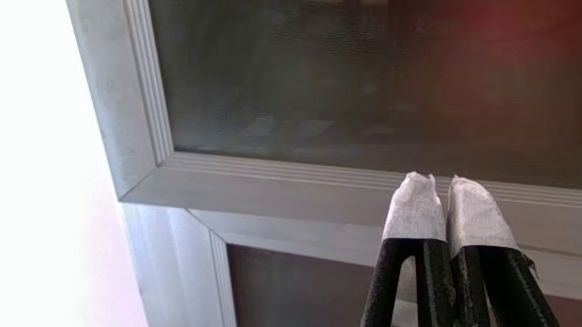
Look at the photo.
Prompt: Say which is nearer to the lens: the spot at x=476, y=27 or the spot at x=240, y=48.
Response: the spot at x=476, y=27

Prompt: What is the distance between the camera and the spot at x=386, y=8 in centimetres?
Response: 33.7 cm

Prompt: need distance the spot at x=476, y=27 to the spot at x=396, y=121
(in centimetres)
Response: 7.5 cm

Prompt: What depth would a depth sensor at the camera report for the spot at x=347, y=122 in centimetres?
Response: 38.7 cm

